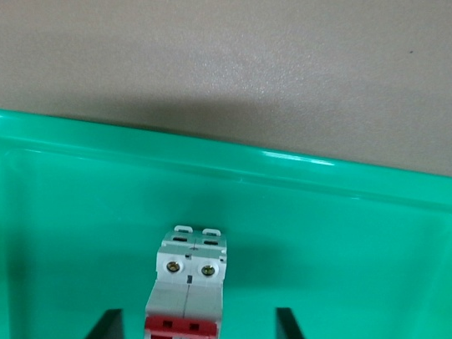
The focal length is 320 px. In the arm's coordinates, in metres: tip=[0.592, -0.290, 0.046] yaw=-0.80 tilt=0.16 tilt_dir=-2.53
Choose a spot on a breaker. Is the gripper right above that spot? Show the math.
Breaker: at (186, 321)
Where the gripper would land: (198, 319)
Error right in the picture ≈ -0.004 m
Error up in the picture ≈ 0.011 m
Picture right, in the arm's axes = (cos(yaw), sin(yaw)) = (cos(-0.80), sin(-0.80)) = (0.697, -0.717)
Picture up, in the arm's axes = (-sin(yaw), cos(yaw)) = (0.717, 0.697)
Move = error right * picture right + error up * picture up = -0.004 * (0.697, -0.717) + 0.011 * (0.717, 0.697) = (0.005, 0.011) m
Target = tip + move = (0.592, -0.290) + (0.005, 0.011) = (0.597, -0.279) m
Length of the move = sqrt(0.005^2 + 0.011^2) = 0.012 m
Lined up (within 0.02 m)? 0.012 < 0.02, so yes
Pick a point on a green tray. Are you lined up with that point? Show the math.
Green tray: at (352, 179)
Where the gripper would land: (198, 319)
Error right in the picture ≈ 0.081 m
Error up in the picture ≈ 0.066 m
Picture right, in the arm's axes = (cos(yaw), sin(yaw)) = (cos(-0.80), sin(-0.80)) = (0.697, -0.717)
Picture up, in the arm's axes = (-sin(yaw), cos(yaw)) = (0.717, 0.697)
Move = error right * picture right + error up * picture up = 0.081 * (0.697, -0.717) + 0.066 * (0.717, 0.697) = (0.104, -0.012) m
Target = tip + move = (0.592, -0.290) + (0.104, -0.012) = (0.696, -0.302) m
Length of the move = sqrt(0.104^2 + (-0.012)^2) = 0.105 m
Lined up (within 0.02 m)? 0.105 >= 0.02, so no
